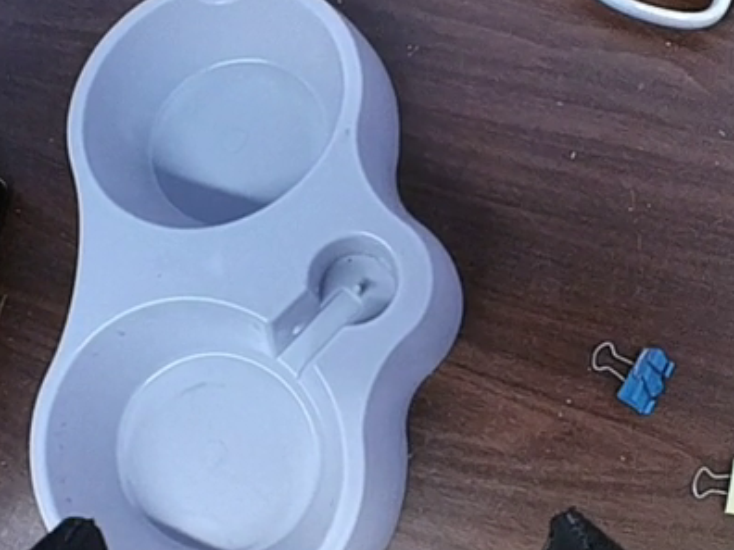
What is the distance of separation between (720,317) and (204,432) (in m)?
0.240

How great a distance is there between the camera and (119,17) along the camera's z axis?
0.330m

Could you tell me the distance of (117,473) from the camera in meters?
0.259

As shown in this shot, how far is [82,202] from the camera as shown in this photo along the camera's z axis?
247 mm

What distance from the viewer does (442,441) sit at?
26.4cm

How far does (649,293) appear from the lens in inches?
10.61

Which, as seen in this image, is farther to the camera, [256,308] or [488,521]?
[488,521]

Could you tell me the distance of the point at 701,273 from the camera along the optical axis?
26.9cm

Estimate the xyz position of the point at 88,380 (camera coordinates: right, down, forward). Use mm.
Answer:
(-115, 46, 241)

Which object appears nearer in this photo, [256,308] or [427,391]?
[256,308]

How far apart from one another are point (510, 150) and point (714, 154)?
0.354 ft

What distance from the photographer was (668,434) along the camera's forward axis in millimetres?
255

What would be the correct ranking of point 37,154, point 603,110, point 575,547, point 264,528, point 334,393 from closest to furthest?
point 575,547 → point 334,393 → point 264,528 → point 603,110 → point 37,154

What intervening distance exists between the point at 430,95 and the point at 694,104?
0.139 m

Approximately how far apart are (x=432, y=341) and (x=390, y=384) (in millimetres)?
25

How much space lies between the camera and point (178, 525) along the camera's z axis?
0.841ft

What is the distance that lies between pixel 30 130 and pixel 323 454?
0.800ft

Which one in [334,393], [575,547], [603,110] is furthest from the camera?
[603,110]

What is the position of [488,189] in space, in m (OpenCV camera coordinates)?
(0.057, -0.039, 0.287)

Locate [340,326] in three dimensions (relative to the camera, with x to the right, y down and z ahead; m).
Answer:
(-0.010, 0.019, 0.231)

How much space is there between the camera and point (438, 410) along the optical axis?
267 millimetres

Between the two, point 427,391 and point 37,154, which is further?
point 37,154

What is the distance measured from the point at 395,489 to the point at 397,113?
169 mm
